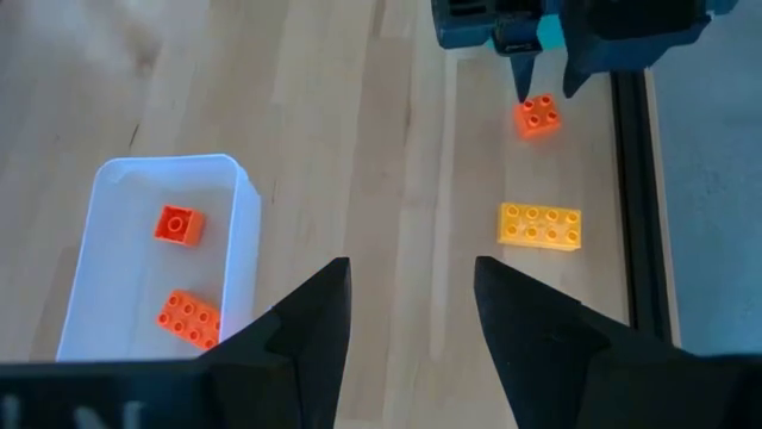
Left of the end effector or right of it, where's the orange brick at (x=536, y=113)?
The answer is right.

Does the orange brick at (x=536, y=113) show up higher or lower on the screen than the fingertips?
The orange brick at (x=536, y=113) is higher in the photo.

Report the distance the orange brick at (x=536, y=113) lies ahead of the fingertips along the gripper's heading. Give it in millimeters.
The orange brick at (x=536, y=113) is 268 mm ahead.

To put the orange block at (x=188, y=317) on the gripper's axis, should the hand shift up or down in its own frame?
Move the gripper down.

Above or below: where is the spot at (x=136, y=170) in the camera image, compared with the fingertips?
The spot at (x=136, y=170) appears above the fingertips in the camera image.

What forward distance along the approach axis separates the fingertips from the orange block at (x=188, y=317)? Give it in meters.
Roughly 0.184 m ahead of the tips.

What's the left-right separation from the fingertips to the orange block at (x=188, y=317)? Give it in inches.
Just about 7.0 in left.

